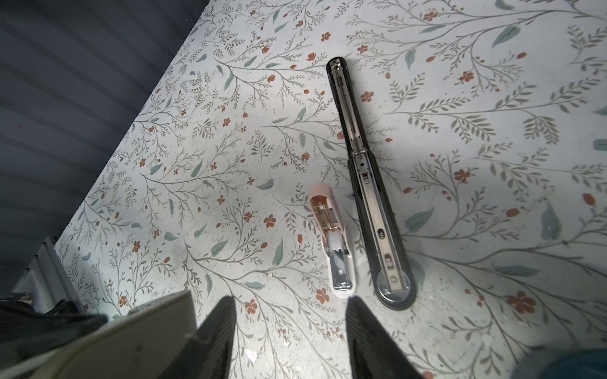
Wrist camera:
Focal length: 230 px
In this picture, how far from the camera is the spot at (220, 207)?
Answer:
33.2 cm
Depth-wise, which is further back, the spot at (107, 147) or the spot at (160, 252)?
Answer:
The spot at (107, 147)
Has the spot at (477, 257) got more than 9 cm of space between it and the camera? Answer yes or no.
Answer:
Yes
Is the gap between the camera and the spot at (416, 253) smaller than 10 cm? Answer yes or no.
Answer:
No
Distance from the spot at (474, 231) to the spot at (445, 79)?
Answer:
16.6 cm
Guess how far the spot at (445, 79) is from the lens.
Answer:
27.0 cm
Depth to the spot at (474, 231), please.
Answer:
21.7 cm
